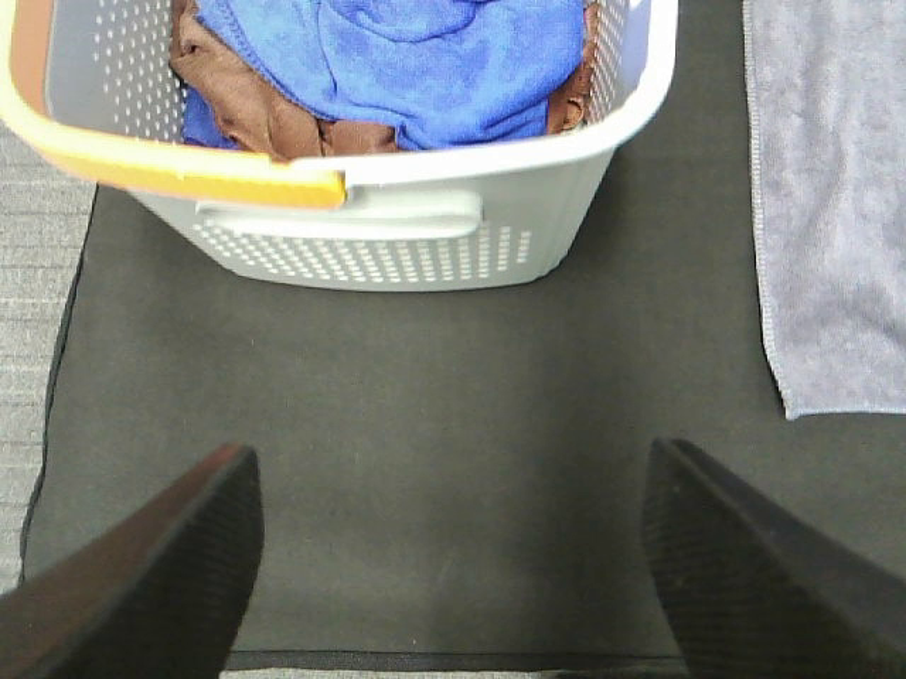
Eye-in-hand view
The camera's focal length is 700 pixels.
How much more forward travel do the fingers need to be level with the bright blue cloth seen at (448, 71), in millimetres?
329 mm.

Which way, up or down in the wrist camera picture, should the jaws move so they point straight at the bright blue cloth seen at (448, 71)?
Up.

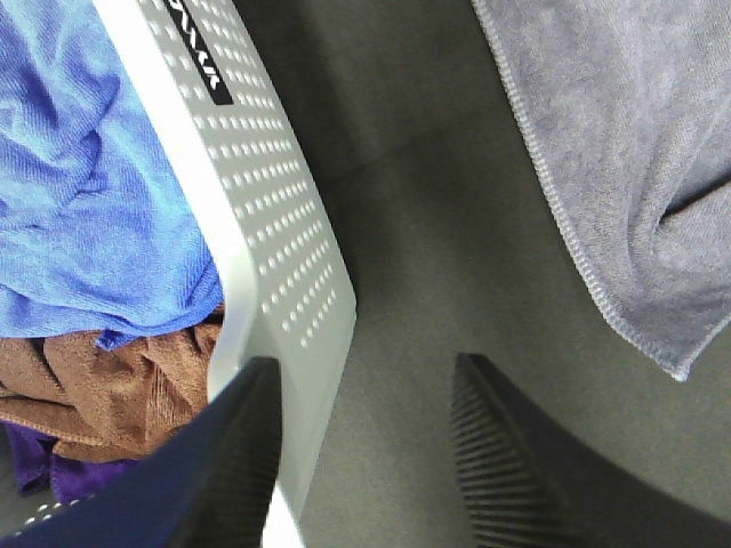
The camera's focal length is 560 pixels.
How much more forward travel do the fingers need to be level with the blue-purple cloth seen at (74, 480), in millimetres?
135 mm.

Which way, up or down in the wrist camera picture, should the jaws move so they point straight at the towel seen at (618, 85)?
Up.

